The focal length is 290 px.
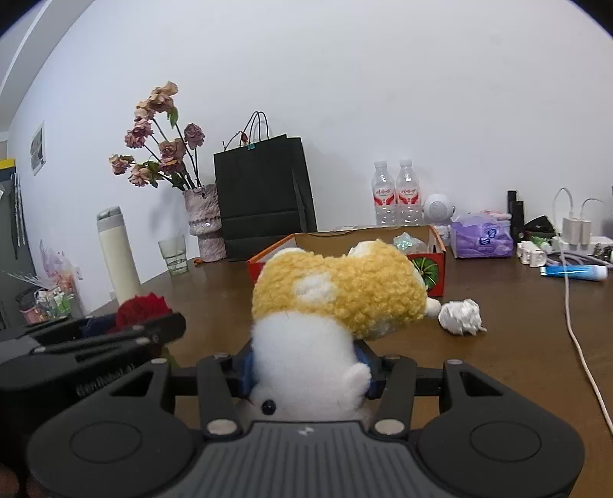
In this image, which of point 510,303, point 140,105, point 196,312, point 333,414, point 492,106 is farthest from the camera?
point 140,105

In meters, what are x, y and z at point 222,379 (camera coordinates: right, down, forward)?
(-0.025, 0.031, 0.079)

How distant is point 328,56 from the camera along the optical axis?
634 mm

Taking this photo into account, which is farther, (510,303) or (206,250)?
(206,250)

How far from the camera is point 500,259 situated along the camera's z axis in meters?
0.50

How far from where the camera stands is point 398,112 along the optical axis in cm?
64.2

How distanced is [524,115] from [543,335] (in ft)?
2.14

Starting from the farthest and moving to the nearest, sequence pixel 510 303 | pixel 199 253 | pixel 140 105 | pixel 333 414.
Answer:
pixel 199 253, pixel 140 105, pixel 510 303, pixel 333 414

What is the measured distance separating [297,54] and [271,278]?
2.747ft

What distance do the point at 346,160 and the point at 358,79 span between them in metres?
0.24

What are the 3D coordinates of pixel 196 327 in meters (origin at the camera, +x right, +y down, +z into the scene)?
(-0.177, 0.084, 0.433)

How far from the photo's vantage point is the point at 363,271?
0.417ft

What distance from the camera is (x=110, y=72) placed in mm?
855

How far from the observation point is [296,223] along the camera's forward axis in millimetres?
722

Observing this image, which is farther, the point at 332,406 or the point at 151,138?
the point at 151,138

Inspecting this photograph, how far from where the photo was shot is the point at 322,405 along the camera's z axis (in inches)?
3.67

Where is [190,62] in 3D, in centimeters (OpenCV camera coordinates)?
(-41.7, -77.2, 75.0)

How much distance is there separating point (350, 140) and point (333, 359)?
74.0 cm

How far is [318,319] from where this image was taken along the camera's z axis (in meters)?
0.12

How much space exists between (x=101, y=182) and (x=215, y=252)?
0.86m

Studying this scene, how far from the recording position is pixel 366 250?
137 mm

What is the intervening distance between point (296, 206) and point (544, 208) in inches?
28.04
